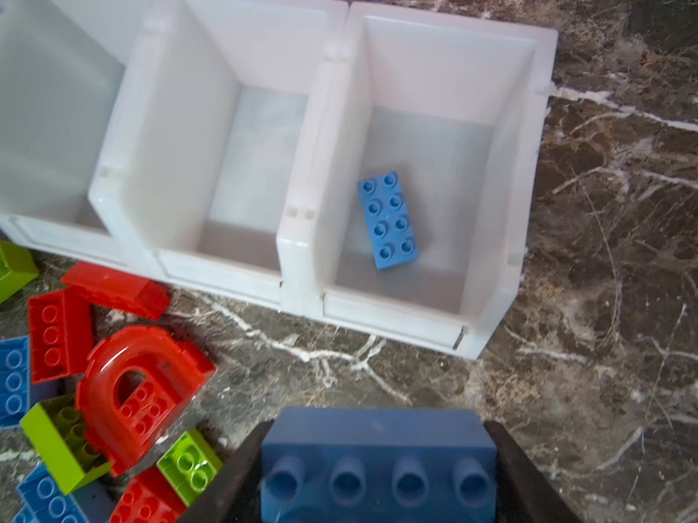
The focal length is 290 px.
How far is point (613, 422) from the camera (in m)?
0.209
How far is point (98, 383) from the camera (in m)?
0.233
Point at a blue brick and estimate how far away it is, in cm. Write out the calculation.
Location: (387, 220)
Endpoints: (377, 176), (398, 265)
Size in pixels = sqrt((398 - 377)^2 + (265 - 176)^2) = 91 px
True size: about 6.4 cm
Distance = focal length * true size / size in pixels = 290 * 6.4 / 91 = 20.4 cm
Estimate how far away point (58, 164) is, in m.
0.239
